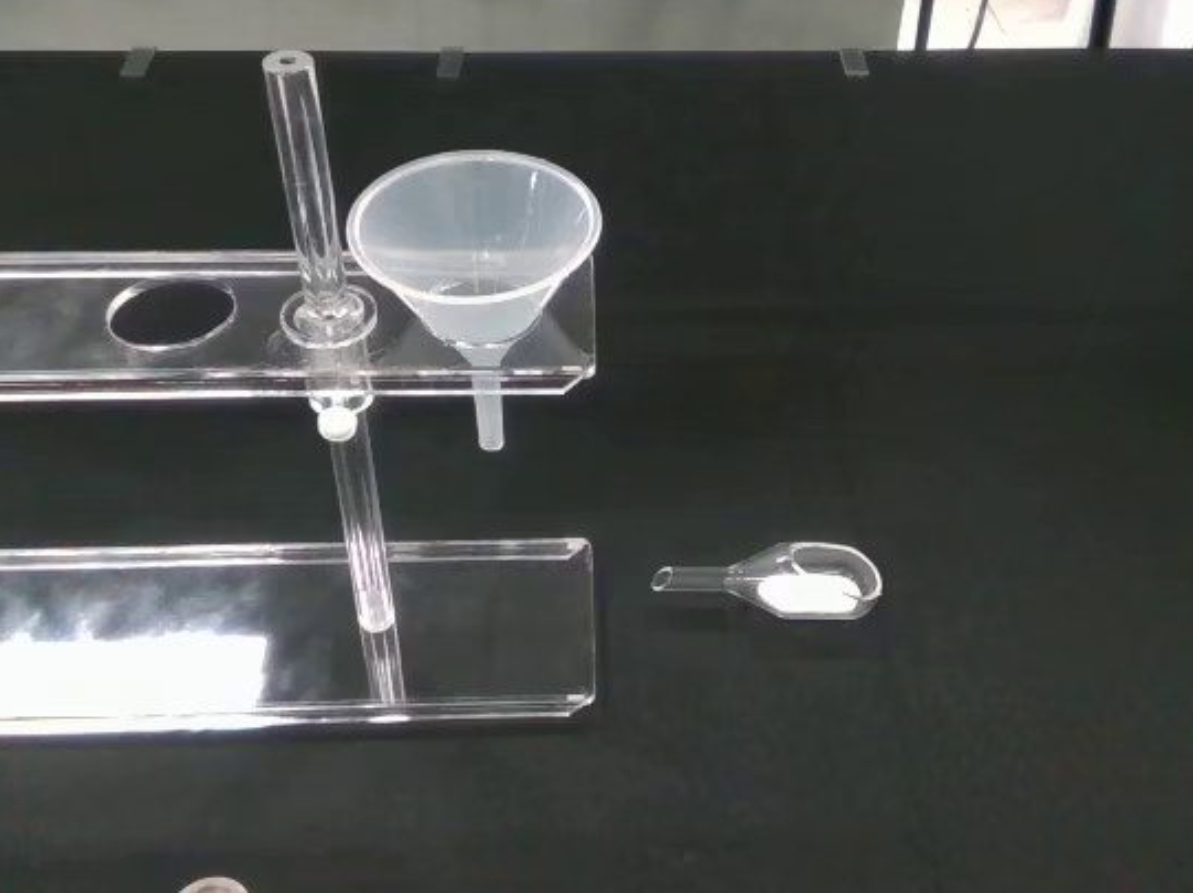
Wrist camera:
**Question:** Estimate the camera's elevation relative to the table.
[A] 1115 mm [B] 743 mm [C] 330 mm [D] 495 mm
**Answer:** [D]

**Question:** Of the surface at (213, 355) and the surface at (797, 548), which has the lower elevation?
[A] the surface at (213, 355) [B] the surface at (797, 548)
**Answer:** [B]

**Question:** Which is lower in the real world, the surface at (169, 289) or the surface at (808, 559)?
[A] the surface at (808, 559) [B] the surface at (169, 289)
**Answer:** [A]

